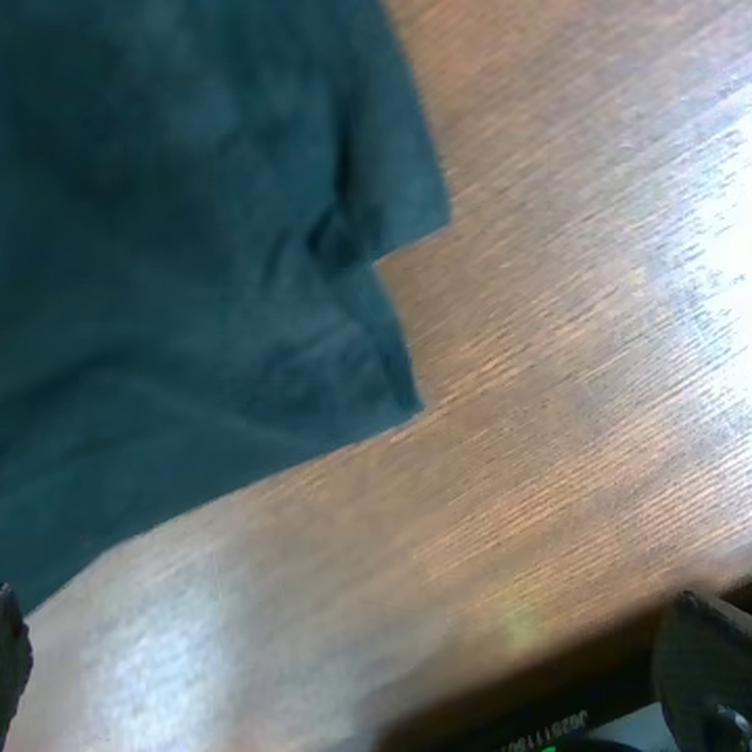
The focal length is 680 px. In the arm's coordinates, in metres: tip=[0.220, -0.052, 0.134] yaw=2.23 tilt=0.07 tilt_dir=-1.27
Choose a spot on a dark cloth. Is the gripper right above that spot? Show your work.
Dark cloth: at (47, 207)
Spot straight below the gripper: (372, 311)
Gap right in the image: about -0.107 m
Gap up in the image: about 0.032 m
Image right, in the arm's axes = (cos(yaw), sin(yaw)) = (cos(2.23), sin(2.23)) = (-0.612, 0.790)
Image up, in the arm's axes = (-sin(yaw), cos(yaw)) = (-0.790, -0.612)
Move = gap right * image right + gap up * image up = -0.107 * (-0.612, 0.790) + 0.032 * (-0.790, -0.612) = (0.040, -0.104) m
Target = tip + move = (0.220, -0.052) + (0.040, -0.104) = (0.260, -0.156) m
Distance to move = sqrt(0.040^2 + (-0.104)^2) = 0.111 m
Lined up (within 0.02 m)? 0.111 >= 0.02, so no
